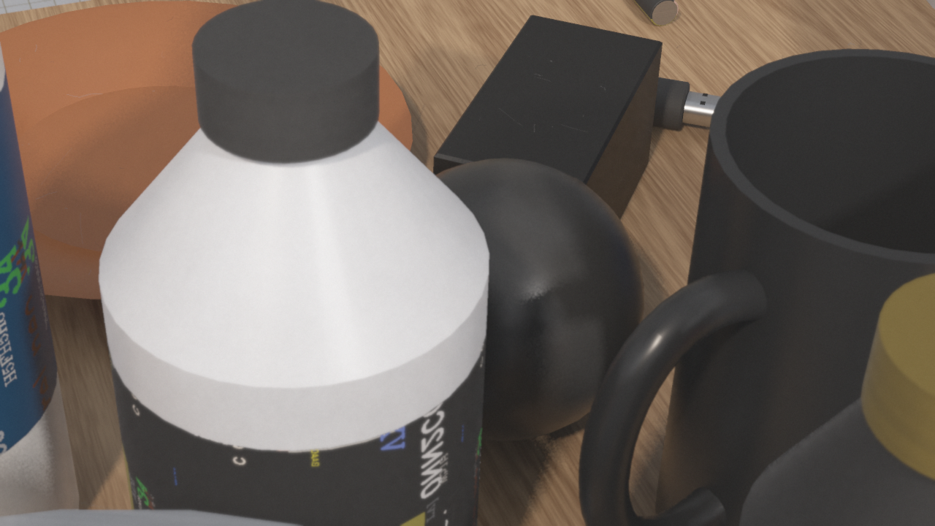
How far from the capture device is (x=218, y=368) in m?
0.260

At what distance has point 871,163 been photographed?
0.351 meters

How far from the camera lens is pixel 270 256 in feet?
0.848

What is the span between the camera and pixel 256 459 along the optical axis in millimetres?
269

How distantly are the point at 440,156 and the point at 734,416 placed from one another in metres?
0.122

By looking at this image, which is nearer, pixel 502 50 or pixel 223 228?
pixel 223 228

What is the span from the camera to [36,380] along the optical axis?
331mm

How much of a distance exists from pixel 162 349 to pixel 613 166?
0.195 meters

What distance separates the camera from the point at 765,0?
0.568 m

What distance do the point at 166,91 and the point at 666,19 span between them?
0.563ft

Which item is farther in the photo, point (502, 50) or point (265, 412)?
point (502, 50)

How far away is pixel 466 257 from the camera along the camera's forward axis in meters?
0.279

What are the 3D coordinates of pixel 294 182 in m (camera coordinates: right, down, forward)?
(-0.028, -0.013, 0.258)

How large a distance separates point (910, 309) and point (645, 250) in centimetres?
23.6

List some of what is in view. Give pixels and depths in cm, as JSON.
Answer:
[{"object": "bottle", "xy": [297, 296], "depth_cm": 25.9}]

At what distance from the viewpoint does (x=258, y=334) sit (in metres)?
0.259

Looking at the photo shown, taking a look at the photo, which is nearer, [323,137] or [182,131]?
[323,137]

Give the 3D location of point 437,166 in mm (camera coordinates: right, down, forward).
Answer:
(-8, -25, 413)
